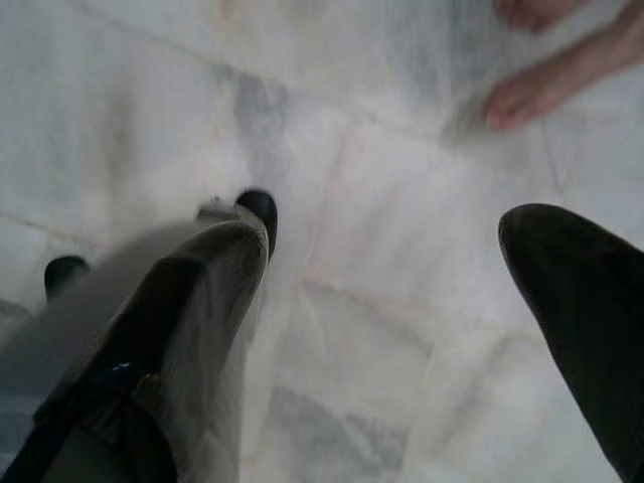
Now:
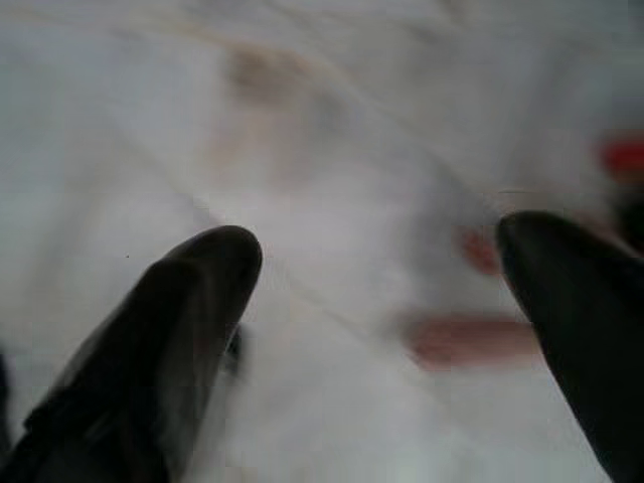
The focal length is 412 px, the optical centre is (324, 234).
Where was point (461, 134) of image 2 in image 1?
out of view
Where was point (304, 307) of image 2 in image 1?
[368, 125]
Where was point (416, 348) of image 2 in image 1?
[493, 115]
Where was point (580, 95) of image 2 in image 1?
out of view
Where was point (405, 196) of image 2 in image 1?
out of view
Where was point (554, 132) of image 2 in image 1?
out of view
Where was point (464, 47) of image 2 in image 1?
out of view
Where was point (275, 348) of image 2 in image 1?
[355, 173]
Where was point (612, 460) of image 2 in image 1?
on the gripper
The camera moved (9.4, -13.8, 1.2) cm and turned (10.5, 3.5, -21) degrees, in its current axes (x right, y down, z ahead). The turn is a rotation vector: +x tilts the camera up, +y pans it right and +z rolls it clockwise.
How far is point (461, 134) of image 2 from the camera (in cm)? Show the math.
Match in image 1: out of view, so can't triangulate
Depth ≈ 74.7 cm
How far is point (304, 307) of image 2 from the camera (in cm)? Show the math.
Match in image 1: (368, 125)
Lens distortion: small
Corrected for the turn = (368, 125) rotated by (-10.5, -3.5, 21) degrees = (364, 219)
Parallax in y = 219 − 307 = -88 px
Pixels from centre = 219 − 234 = -15 px
Depth = (focal length × move down − pixels from centre × move ahead) / parallax = (412 × (-13.8) − (-15) × 1.2) / (-88) = (-5685.6 − (-18)) / (-88) = -5667.6 / (-88) = 64.4 cm
